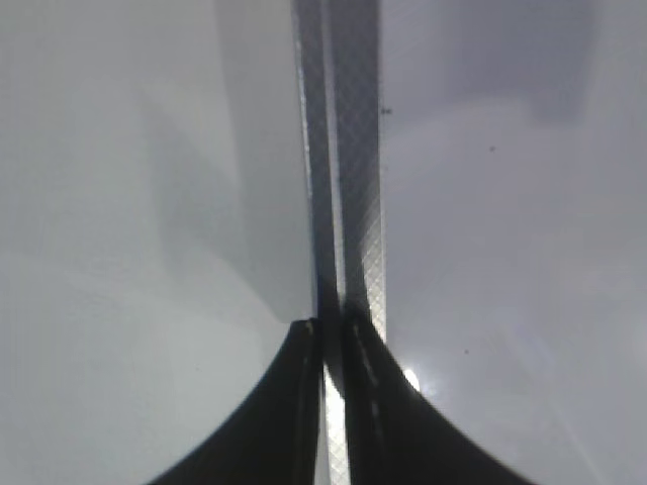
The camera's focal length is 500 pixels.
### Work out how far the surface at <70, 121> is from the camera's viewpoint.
14.2 centimetres

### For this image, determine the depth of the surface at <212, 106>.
14.2 centimetres

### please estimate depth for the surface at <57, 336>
16.6 centimetres

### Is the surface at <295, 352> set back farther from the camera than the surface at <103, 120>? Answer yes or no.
no

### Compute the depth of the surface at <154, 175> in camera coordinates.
14.8 centimetres

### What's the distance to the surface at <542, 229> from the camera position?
15.8 centimetres

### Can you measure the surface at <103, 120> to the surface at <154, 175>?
2.0 centimetres

